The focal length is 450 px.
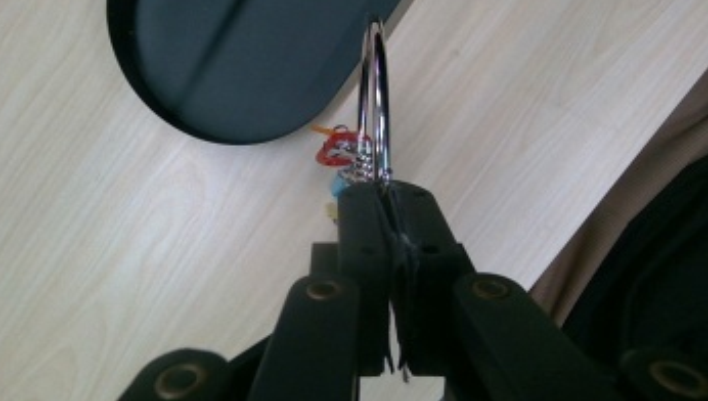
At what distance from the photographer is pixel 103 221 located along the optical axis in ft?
1.01

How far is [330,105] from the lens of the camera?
30.5cm

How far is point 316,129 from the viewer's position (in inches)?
11.88

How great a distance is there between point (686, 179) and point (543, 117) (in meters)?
0.17

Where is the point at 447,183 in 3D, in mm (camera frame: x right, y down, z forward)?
(66, -13, 319)

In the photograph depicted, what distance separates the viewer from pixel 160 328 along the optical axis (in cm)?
32.4

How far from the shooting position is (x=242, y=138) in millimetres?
303

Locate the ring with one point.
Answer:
(375, 99)

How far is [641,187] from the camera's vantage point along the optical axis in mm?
375

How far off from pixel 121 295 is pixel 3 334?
92 millimetres

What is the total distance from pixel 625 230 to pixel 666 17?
171 millimetres

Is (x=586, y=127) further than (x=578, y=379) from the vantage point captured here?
Yes

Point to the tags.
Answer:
[340, 150]

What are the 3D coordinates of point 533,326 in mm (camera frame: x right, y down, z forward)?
(26, 18, 65)

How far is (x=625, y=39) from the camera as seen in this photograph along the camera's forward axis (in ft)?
1.02

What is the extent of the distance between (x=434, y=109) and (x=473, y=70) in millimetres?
37

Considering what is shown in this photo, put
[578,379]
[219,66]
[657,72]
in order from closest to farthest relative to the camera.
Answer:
1. [578,379]
2. [219,66]
3. [657,72]

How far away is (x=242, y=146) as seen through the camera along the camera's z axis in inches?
11.98

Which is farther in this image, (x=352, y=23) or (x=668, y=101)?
(x=668, y=101)
